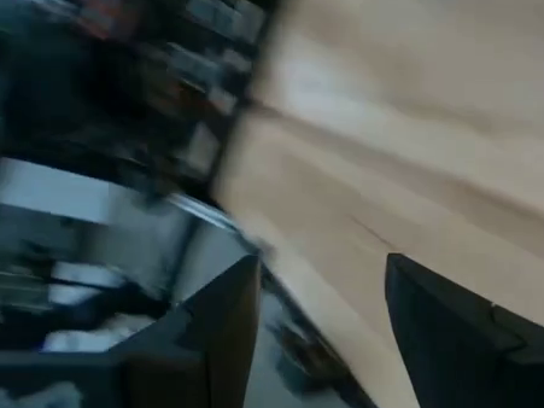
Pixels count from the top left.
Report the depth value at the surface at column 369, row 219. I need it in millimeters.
364 millimeters.

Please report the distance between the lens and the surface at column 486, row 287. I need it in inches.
10.0 inches.

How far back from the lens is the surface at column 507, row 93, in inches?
10.6 inches.

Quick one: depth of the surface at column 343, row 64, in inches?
18.0 inches.

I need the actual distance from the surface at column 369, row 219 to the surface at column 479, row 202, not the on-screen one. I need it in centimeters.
10.9 centimeters.

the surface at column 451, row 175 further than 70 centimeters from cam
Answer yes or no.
No.

